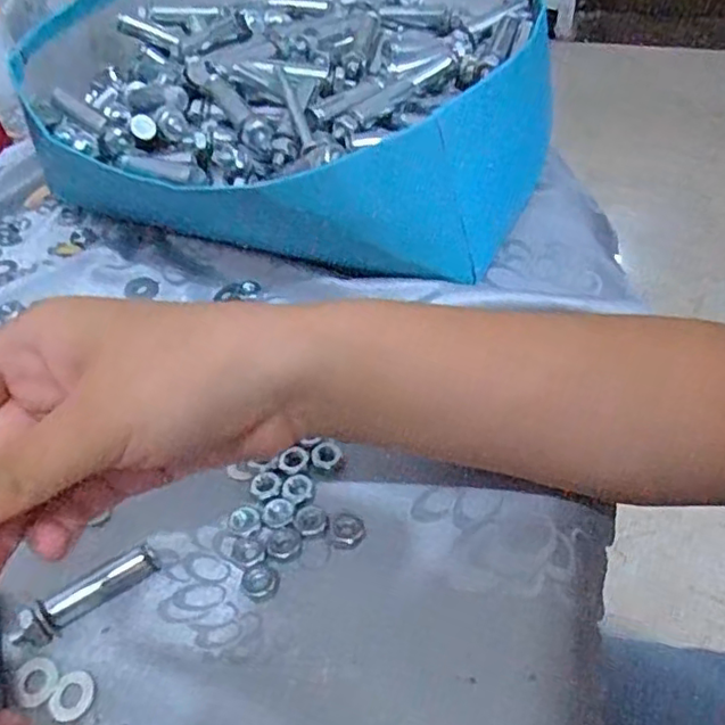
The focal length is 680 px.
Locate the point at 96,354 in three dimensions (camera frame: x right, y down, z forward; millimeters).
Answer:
(-78, -2, 209)

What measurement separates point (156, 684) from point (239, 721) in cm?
3.4

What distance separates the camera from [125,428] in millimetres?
203

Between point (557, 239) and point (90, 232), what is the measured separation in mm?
280

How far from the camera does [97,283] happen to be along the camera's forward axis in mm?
398

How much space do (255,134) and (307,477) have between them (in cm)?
16.2

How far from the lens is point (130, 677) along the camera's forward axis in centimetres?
24.4

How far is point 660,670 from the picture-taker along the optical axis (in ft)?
1.372

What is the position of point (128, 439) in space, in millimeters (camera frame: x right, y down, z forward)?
(-68, 23, 203)

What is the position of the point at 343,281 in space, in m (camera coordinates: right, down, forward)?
(-0.009, -0.042, 0.370)

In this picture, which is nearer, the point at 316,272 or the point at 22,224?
the point at 316,272

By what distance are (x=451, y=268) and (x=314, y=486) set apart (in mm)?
157

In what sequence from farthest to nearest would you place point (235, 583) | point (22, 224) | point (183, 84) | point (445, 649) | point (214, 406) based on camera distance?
point (22, 224) → point (183, 84) → point (235, 583) → point (445, 649) → point (214, 406)

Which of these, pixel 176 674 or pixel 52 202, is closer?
pixel 176 674

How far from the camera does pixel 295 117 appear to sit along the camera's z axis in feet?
1.113

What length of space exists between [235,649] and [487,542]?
0.105m

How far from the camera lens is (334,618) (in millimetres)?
252

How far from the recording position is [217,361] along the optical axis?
0.209 m

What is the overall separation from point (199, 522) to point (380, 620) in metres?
0.088

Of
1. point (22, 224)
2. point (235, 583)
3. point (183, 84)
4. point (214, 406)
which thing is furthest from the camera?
point (22, 224)

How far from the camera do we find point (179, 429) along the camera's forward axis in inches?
8.17

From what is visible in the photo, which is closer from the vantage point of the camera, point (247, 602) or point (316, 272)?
point (247, 602)

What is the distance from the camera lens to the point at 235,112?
343 millimetres
